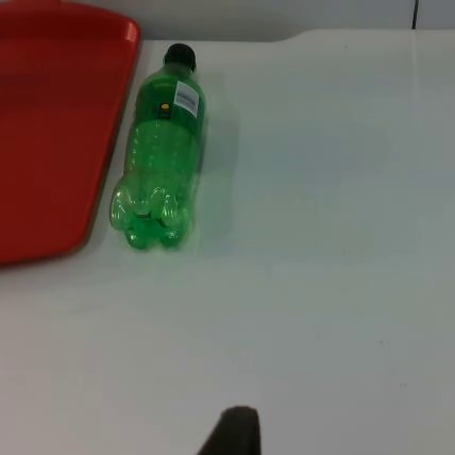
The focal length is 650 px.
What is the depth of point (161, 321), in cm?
47.0
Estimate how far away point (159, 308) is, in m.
0.477
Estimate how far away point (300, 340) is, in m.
0.455
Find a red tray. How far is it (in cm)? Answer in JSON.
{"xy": [30, 146], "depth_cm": 59.9}
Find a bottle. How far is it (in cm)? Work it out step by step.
Pixel: (153, 199)
Edge pixels: (128, 142), (199, 151)
Size in pixels = sqrt((199 - 128)^2 + (151 - 142)^2) = 72 px
Actual size: about 5.8 cm
Distance = focal length * actual size / size in pixels = 650 * 5.8 / 72 = 52.4 cm
